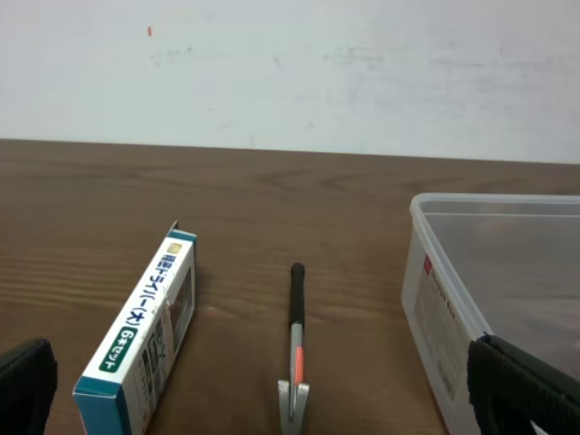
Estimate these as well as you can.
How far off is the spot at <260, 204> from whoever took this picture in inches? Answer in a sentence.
The depth of the spot at <260, 204> is 18.8 inches.

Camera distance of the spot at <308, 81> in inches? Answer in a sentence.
As far as I can tell, the spot at <308, 81> is 21.5 inches from the camera.

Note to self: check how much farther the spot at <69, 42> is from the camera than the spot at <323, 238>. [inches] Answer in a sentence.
From the viewpoint, the spot at <69, 42> is farther than the spot at <323, 238> by approximately 4.1 inches.

